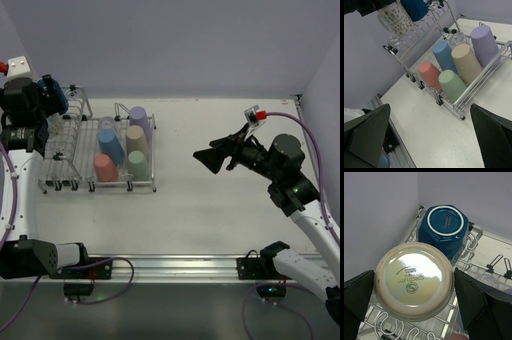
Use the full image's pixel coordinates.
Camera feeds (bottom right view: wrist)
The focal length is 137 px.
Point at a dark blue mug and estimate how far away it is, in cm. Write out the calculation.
Location: (444, 230)
Endpoints: (422, 218), (466, 243)
Size in the image = sqrt((466 - 422)^2 + (243 - 218)^2) = 51 px
Physical size: about 6.8 cm
Depth = focal length * physical size / size in the image = 137 * 6.8 / 51 = 18.3 cm
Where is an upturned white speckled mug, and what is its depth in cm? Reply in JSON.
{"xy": [414, 280], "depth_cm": 13.3}
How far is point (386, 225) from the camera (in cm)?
45.3
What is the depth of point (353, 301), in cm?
10.4
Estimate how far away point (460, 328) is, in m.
0.432
